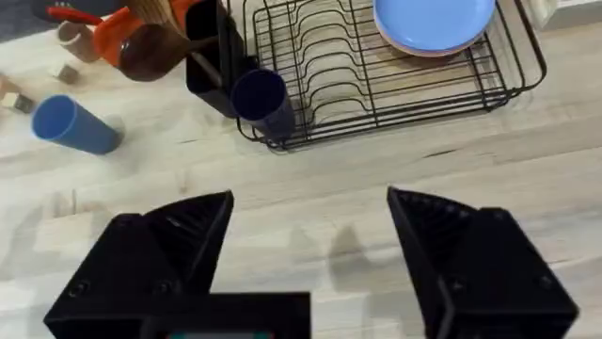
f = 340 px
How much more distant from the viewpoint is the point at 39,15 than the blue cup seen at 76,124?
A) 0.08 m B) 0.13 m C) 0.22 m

C) 0.22 m

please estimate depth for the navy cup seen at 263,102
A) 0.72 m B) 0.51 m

B) 0.51 m

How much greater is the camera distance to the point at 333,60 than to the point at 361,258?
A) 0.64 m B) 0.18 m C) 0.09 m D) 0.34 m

C) 0.09 m

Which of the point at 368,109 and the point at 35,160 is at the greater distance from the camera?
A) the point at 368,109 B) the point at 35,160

B) the point at 35,160

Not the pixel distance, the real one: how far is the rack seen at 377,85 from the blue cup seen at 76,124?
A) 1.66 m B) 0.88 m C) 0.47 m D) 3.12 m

C) 0.47 m

